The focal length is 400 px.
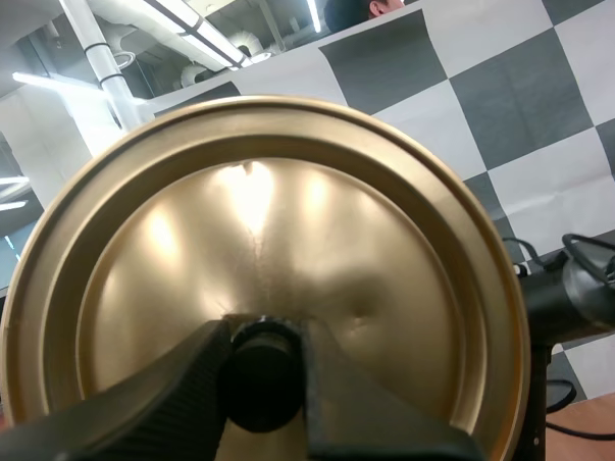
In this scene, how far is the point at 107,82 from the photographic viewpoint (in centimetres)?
66.3

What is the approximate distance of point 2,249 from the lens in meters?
4.42

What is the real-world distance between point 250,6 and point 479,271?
196.66 inches

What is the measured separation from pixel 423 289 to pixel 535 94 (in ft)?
1.90

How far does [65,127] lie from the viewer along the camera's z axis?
152.34 inches

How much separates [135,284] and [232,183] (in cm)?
5.2

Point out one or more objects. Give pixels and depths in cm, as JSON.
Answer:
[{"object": "lid", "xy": [262, 226], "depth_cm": 14.7}]

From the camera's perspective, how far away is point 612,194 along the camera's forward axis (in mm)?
585

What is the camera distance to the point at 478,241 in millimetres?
142

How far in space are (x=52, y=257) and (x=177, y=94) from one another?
62.0 centimetres

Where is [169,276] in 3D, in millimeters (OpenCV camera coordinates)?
(-51, 17, 145)

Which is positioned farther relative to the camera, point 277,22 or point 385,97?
point 277,22

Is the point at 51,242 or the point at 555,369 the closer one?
the point at 51,242

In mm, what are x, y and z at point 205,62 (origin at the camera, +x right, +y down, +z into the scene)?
(-1089, -1794, 4245)

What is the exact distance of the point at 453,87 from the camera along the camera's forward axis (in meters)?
0.62

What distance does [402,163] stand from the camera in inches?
5.74

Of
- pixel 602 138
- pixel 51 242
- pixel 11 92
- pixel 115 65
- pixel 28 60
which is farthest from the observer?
pixel 11 92

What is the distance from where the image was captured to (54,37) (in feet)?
10.76
